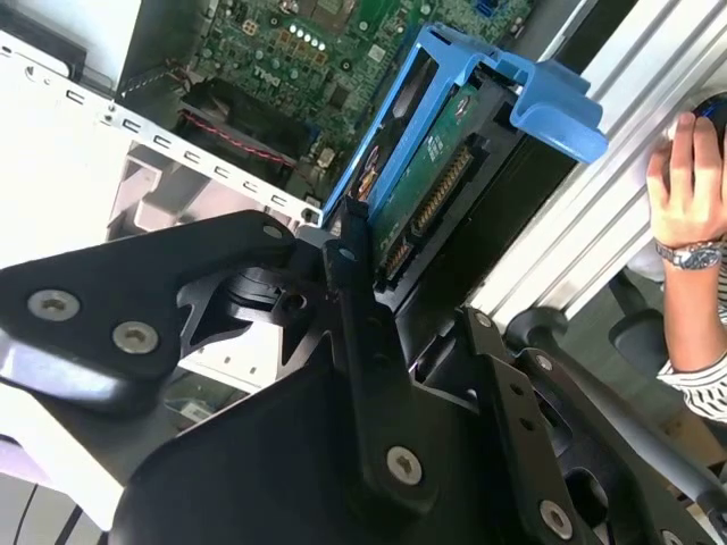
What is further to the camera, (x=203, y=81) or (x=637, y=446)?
(x=637, y=446)

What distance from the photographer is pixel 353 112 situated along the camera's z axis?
0.45 m

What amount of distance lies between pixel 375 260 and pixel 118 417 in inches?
3.14

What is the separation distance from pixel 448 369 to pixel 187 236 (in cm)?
7.1

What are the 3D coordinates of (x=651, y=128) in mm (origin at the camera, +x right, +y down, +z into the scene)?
(307, -150, 472)

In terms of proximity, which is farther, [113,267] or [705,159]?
[705,159]

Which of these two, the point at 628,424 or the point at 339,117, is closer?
the point at 339,117

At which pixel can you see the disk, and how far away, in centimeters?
(426,183), 12.2 centimeters

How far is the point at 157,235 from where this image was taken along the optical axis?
0.09 m

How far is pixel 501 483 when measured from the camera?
0.07 metres

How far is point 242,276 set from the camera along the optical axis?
10.5 centimetres

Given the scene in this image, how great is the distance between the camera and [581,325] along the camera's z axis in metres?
1.68

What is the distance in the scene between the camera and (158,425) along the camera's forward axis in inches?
2.64

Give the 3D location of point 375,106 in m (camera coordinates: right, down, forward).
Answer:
(0.014, -0.162, 0.442)

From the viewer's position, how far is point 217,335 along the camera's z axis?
3.99 inches

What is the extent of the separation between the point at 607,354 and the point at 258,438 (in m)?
1.99

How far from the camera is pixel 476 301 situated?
1.947 feet

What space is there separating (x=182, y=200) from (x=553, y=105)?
1.176ft
